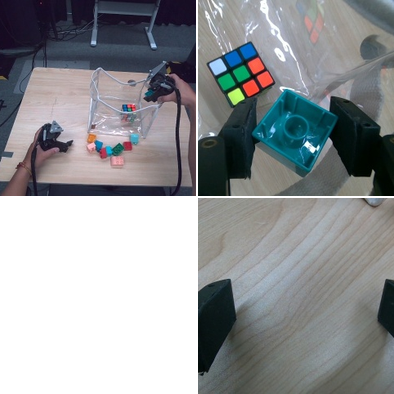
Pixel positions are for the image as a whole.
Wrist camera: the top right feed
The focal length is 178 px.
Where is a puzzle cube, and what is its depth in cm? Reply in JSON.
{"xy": [240, 73], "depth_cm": 19.4}
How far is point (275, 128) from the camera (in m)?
0.09
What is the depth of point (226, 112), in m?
0.24
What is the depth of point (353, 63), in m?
0.29
